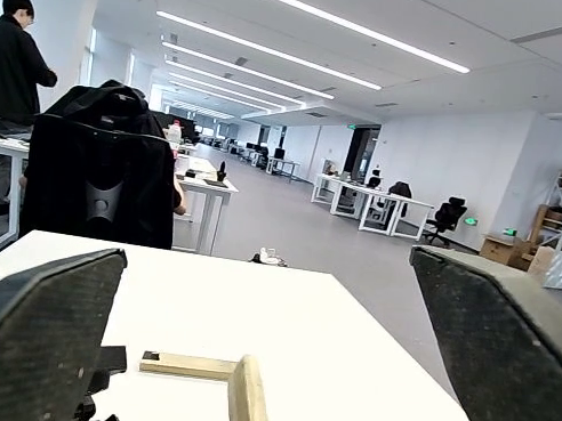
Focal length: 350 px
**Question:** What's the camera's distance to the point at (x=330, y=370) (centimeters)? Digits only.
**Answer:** 49.6

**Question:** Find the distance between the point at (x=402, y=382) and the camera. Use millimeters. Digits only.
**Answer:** 507

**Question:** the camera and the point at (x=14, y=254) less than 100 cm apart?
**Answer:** yep

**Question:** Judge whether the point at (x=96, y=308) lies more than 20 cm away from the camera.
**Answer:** nope

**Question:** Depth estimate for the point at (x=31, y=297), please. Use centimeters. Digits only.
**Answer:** 5.7

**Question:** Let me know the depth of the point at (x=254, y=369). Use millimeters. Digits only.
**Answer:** 212

